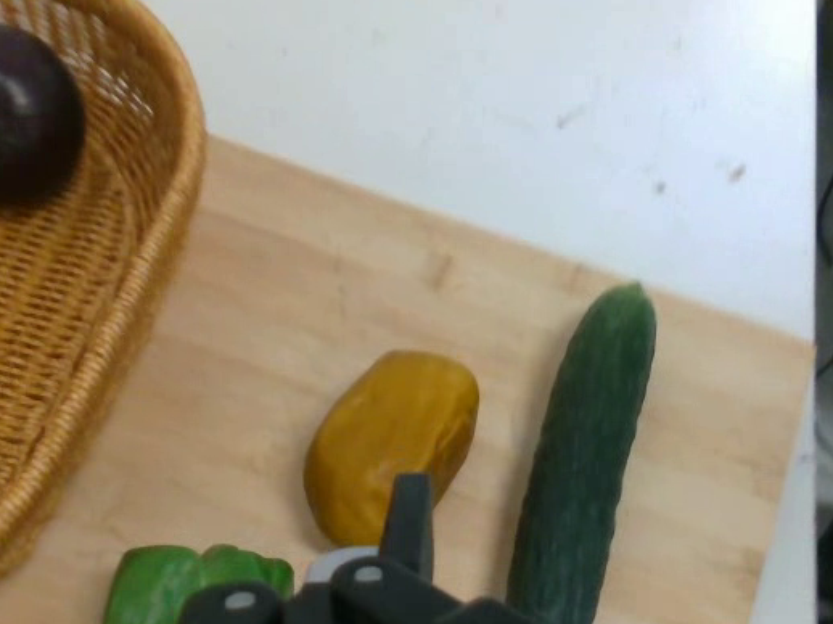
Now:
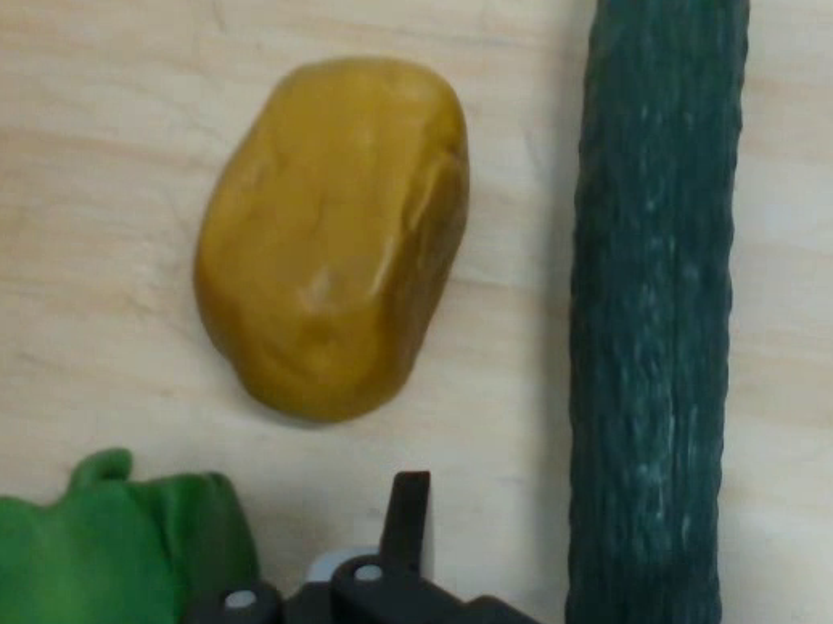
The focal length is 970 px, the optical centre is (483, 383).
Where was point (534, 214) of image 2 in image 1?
[508, 462]
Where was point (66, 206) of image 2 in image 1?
[224, 399]
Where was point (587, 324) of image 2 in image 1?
[528, 527]
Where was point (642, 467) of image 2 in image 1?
[545, 613]
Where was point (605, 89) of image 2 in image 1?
[562, 399]
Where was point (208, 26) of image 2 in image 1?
[334, 314]
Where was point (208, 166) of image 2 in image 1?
[319, 394]
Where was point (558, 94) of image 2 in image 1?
[535, 396]
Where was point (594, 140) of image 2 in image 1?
[550, 426]
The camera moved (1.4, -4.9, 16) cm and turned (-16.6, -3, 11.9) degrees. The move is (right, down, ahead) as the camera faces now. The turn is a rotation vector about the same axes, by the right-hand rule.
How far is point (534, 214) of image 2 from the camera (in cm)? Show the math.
Same point in image 1: (508, 462)
Lens distortion: small
Corrected for the turn = (508, 462) rotated by (16.6, 3, -11.9) degrees = (546, 167)
Shift in y = 167 - 214 = -47 px
Pixels from centre = 167 - 383 = -216 px
Depth = (focal length * move down - pixels from centre * move ahead) / shift = (970 * (-4.9) - (-216) * 16) / (-47) = (-4753 - (-3456)) / (-47) = -1297 / (-47) = 27.6 cm
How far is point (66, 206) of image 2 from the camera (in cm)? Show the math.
Same point in image 1: (224, 399)
Lens distortion: small
Corrected for the turn = (224, 399) rotated by (16.6, 3, -11.9) degrees = (250, 165)
Shift in x = 250 - 66 = 184 px
Pixels from centre = 250 - 483 = -233 px
Depth = (focal length * move right - pixels from centre * move ahead) / shift = (970 * 1.4 - (-233) * 16) / 184 = (1358 - (-3728)) / 184 = 5086 / 184 = 27.6 cm
